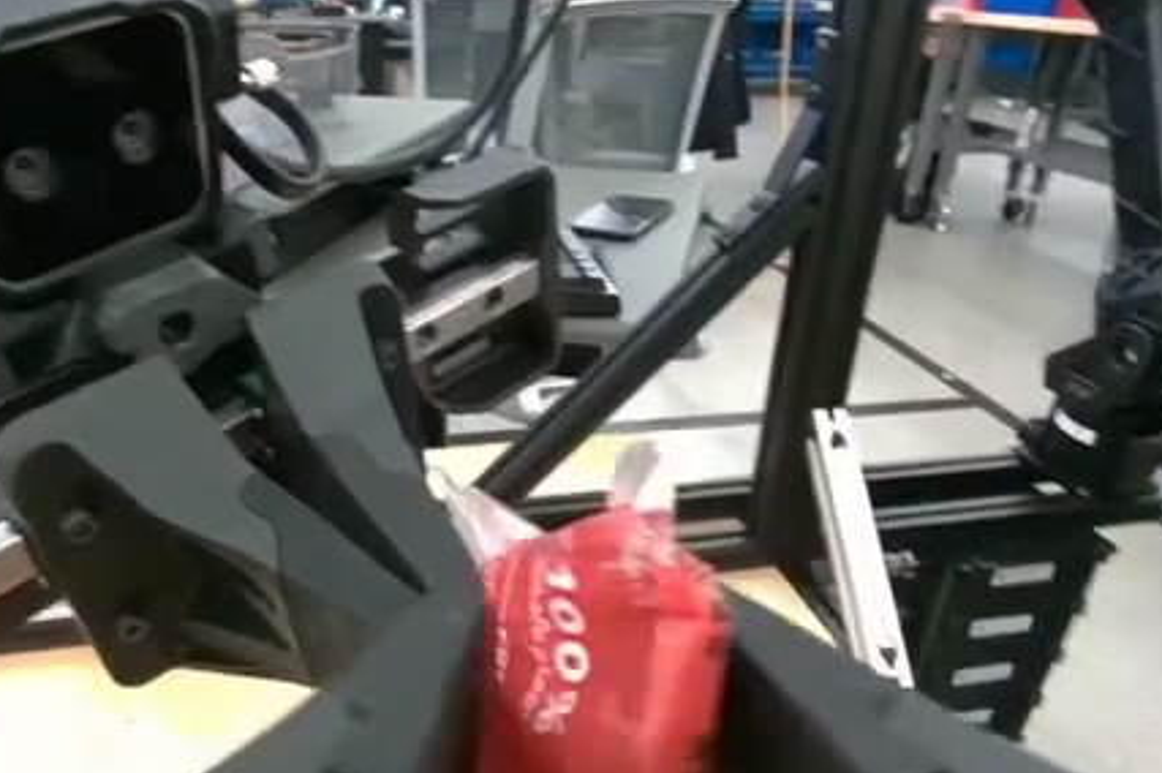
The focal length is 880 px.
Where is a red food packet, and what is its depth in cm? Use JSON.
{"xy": [608, 621], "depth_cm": 8.6}
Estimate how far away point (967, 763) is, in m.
0.06
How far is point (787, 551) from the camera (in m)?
0.53
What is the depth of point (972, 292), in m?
3.52
